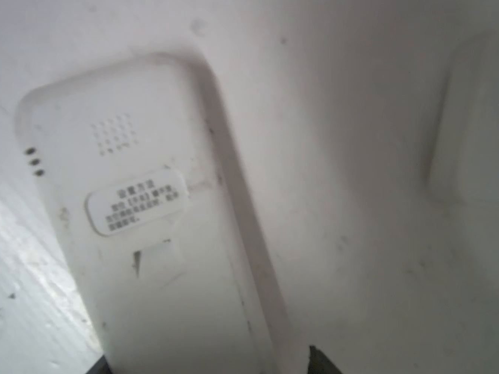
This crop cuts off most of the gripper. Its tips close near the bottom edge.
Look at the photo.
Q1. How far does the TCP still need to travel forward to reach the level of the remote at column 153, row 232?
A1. 5 millimeters

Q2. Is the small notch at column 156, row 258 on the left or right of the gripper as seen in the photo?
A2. left

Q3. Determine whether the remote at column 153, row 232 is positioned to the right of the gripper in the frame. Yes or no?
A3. no

